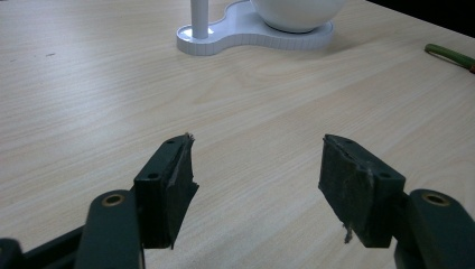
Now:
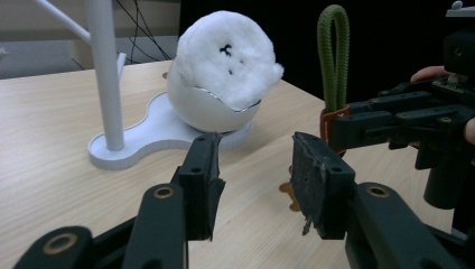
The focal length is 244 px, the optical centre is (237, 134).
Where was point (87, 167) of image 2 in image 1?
[176, 52]
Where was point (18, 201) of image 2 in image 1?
[125, 69]
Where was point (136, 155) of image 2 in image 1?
[219, 43]
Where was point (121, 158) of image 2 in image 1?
[206, 43]
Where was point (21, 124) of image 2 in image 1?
[116, 22]
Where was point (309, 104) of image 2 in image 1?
[395, 20]
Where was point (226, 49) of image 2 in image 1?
out of view
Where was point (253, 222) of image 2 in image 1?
[343, 103]
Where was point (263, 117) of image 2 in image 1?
[343, 27]
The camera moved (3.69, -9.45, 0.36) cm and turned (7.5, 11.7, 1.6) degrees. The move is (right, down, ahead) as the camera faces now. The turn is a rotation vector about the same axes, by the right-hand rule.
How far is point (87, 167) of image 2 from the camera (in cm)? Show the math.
In image 1: (176, 52)
Lens distortion: small
Without the rotation = (176, 52) rotated by (-7.5, -11.7, -1.6) degrees = (121, 84)
Parallax in y = 84 - 167 = -83 px
Pixels from centre = 84 - 134 = -50 px
Depth = (focal length * move down - pixels from centre * move ahead) / parallax = (244 * (-9.45) - (-50) * 0.36) / (-83) = (-2305.8 - (-18)) / (-83) = -2287.8 / (-83) = 27.6 cm
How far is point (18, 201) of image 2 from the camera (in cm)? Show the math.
In image 1: (125, 69)
Lens distortion: small
Without the rotation = (125, 69) rotated by (-7.5, -11.7, -1.6) degrees = (60, 101)
Parallax in y = 101 - 201 = -100 px
Pixels from centre = 101 - 134 = -33 px
Depth = (focal length * move down - pixels from centre * move ahead) / parallax = (244 * (-9.45) - (-33) * 0.36) / (-100) = (-2305.8 - (-11.88)) / (-100) = -2293.92 / (-100) = 22.9 cm
